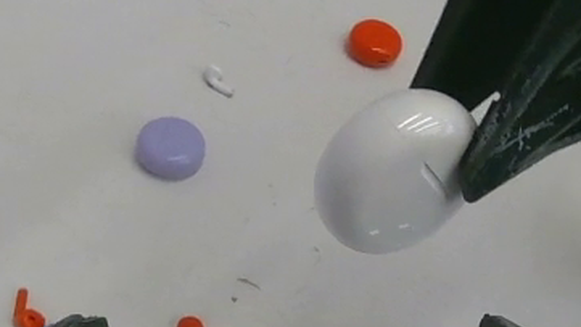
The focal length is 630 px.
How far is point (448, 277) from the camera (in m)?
0.458
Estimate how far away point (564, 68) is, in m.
0.152
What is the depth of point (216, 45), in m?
0.546
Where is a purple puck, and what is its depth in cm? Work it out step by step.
Location: (171, 144)
Opposite edges: (139, 137), (203, 159)
Apparent size = √((203 - 139)² + (159 - 137)²) = 68 px
Real size ≈ 4.8 cm
Depth = focal length · real size / apparent size = 630 · 4.8 / 68 = 44.5 cm
